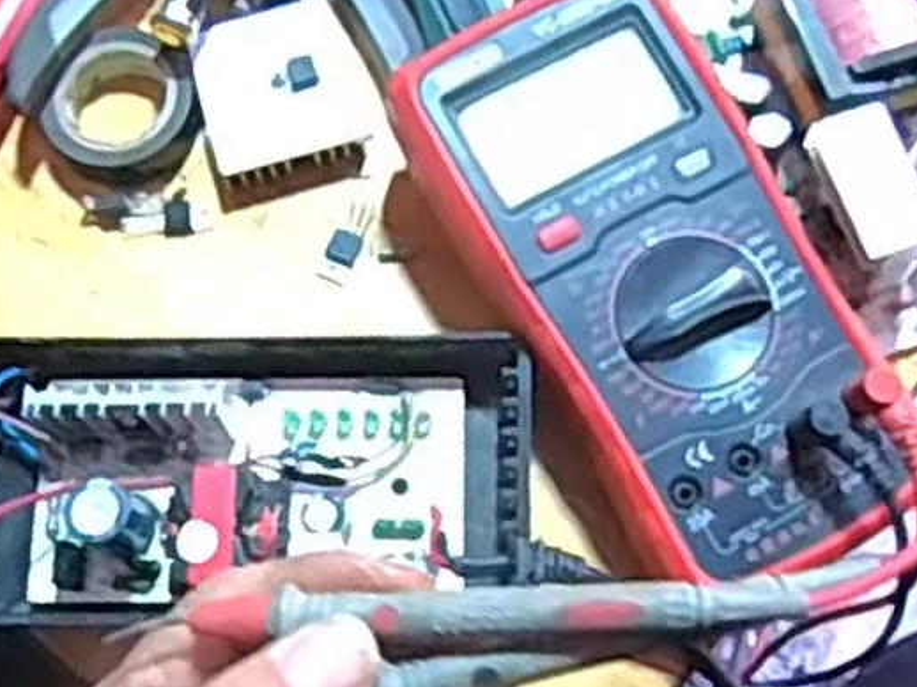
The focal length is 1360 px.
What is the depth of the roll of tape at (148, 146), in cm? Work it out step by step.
Endpoints: (36, 116), (199, 116)
Physical size ≈ 5.4 cm
Apparent size = 199 - 36 = 163 px
Distance = focal length · physical size / apparent size = 1360 · 5.4 / 163 = 45.1 cm
